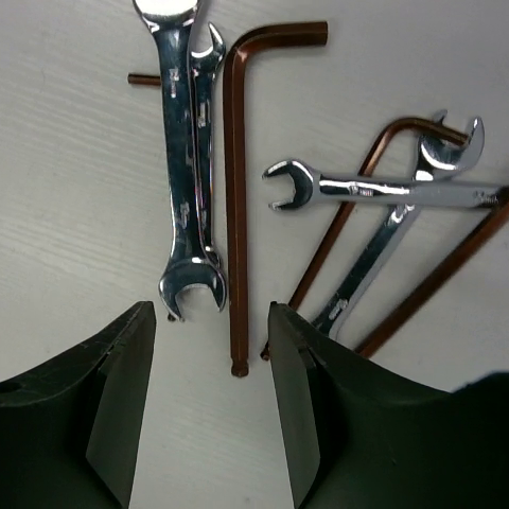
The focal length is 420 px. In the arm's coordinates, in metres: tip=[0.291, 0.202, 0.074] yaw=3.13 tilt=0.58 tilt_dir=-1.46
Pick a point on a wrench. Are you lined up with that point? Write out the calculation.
Wrench: at (169, 20)
Spot straight below the gripper: (222, 256)
Offset right in the image ≈ -0.023 m
Offset up in the image ≈ 0.110 m
Image right, in the arm's axes = (cos(yaw), sin(yaw)) = (cos(3.13), sin(3.13)) = (-1.000, 0.012)
Image up, in the arm's axes = (-sin(yaw), cos(yaw)) = (-0.012, -1.000)
Move = offset right · image right + offset up · image up = -0.023 · (-1.000, 0.012) + 0.110 · (-0.012, -1.000) = (0.022, -0.110) m
Target = tip + move = (0.291, 0.202) + (0.022, -0.110) = (0.313, 0.092) m
Length of the move = √(0.022² + (-0.110)²) = 0.112 m
Lined up (within 0.02 m)? 0.112 ≥ 0.02, so no
